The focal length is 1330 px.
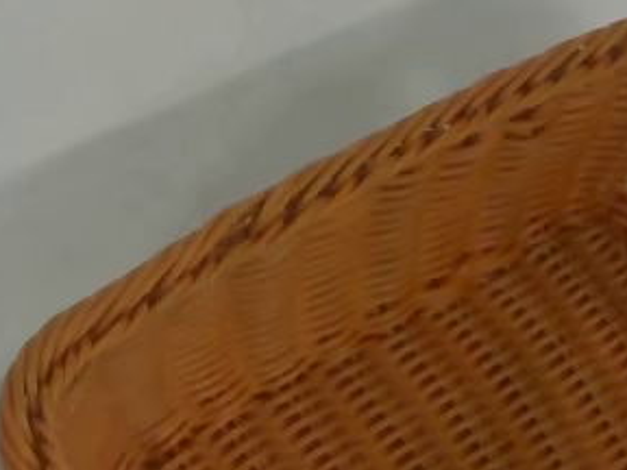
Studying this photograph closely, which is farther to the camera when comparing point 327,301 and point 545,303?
point 545,303

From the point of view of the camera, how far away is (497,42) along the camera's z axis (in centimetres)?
52.9

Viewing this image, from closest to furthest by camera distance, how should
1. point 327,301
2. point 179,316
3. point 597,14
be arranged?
point 179,316
point 327,301
point 597,14

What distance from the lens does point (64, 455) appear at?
0.325 metres

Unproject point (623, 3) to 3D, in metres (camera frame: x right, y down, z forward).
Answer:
(0.126, -0.094, 0.554)

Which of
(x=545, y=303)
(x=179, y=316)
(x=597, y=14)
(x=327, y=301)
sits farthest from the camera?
(x=597, y=14)

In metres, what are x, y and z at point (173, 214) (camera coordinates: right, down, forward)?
(-0.048, -0.007, 0.461)

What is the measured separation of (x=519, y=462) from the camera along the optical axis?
0.448 meters

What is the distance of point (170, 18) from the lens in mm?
489

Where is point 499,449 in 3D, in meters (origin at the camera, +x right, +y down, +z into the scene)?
(0.063, 0.073, 0.448)

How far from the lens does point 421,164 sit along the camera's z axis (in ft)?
1.318

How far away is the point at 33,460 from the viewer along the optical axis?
319mm

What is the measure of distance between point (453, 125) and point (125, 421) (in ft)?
0.432

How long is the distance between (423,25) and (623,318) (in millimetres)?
137

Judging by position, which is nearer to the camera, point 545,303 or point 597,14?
point 545,303

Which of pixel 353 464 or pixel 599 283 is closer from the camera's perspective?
pixel 353 464

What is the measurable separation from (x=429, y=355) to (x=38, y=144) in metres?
0.151

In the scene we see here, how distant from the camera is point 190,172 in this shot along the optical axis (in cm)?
46.9

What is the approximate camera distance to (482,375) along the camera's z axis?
0.456 meters

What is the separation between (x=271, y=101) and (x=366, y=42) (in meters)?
0.048

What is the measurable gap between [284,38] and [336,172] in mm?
132

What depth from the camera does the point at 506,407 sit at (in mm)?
453

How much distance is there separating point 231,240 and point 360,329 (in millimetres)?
94
